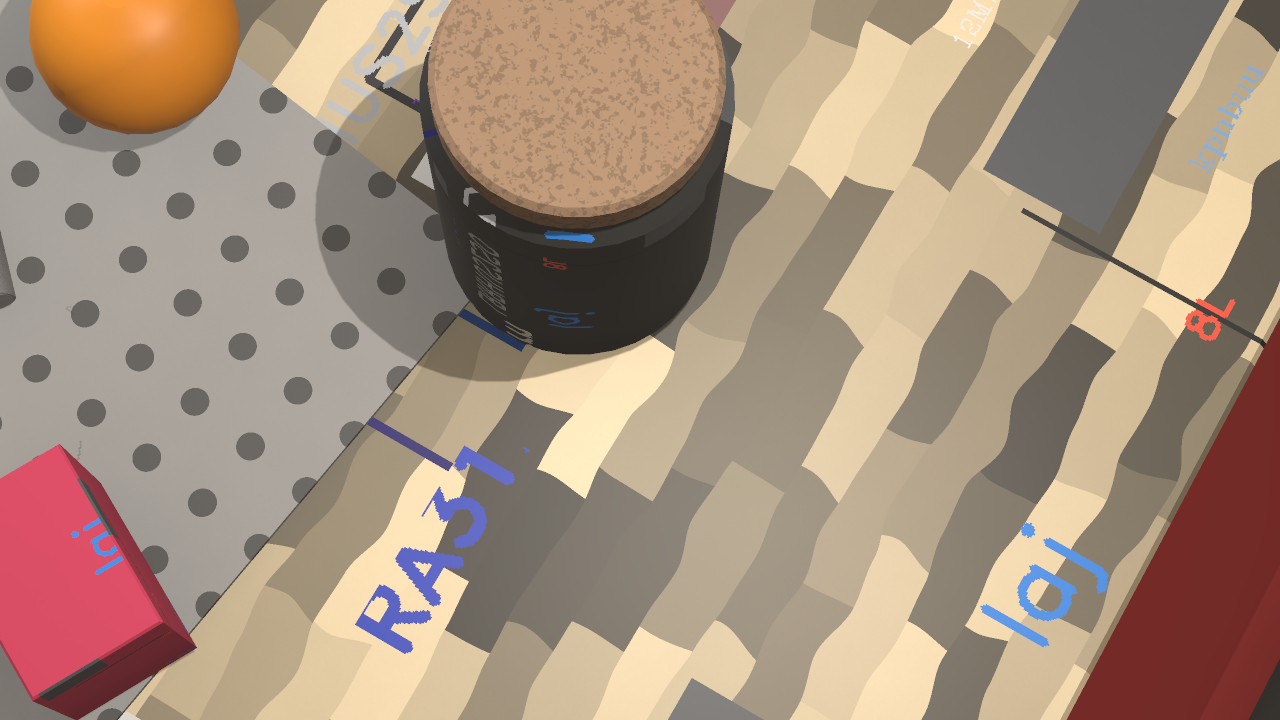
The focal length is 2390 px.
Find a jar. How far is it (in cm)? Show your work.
Pixel: (577, 161)
Endpoints: (432, 177), (722, 177)
Size in pixels = 722 − 432 = 290 px
True size ≈ 8.1 cm
Depth = focal length × true size / size in pixels = 2390 × 8.1 / 290 = 66.8 cm
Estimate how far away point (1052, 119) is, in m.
0.813
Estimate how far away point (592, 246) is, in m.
0.661
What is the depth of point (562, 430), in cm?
78.4
